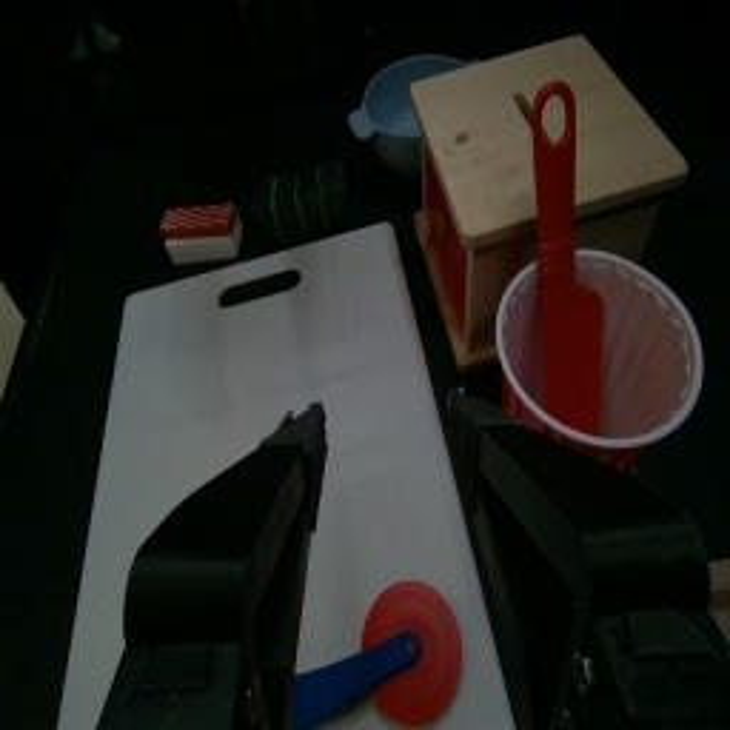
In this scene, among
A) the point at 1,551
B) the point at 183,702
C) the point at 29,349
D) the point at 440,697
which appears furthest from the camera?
the point at 29,349

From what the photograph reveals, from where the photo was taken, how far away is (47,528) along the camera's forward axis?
338 millimetres

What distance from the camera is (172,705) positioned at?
0.064 meters

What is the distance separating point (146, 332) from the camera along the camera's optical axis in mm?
426

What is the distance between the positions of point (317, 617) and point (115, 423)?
221 millimetres

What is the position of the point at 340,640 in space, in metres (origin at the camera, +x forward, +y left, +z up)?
(0.274, 0.016, -0.128)

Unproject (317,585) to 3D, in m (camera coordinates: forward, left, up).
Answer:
(0.292, 0.032, -0.109)

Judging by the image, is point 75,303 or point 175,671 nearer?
point 175,671

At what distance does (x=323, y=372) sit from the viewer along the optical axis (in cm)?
37.8

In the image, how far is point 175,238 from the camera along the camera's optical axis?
46.8cm

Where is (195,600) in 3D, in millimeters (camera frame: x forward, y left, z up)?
(70, 27, -28)

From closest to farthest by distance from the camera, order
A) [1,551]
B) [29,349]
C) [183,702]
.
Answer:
[183,702] → [1,551] → [29,349]

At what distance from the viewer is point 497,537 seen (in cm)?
11.5

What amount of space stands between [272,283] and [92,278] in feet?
0.691

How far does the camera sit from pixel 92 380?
408 mm

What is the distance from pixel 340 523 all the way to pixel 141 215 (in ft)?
1.312

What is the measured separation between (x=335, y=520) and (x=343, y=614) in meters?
0.048

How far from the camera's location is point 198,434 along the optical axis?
0.362m

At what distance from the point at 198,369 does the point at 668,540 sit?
0.381 metres

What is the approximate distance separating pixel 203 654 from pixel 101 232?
55.9 centimetres

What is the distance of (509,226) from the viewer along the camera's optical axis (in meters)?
0.285

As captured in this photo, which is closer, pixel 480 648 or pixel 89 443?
pixel 480 648

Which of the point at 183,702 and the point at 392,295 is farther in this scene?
the point at 392,295
